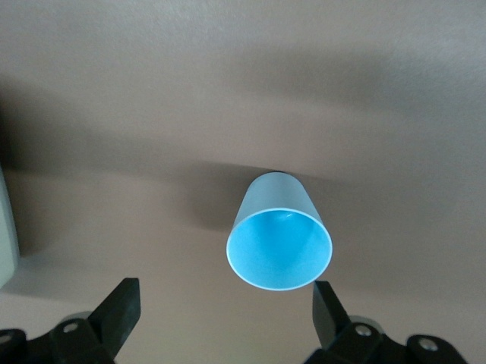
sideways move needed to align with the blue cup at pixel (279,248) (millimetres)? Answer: 41 millimeters right
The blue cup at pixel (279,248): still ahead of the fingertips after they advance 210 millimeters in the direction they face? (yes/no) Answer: no
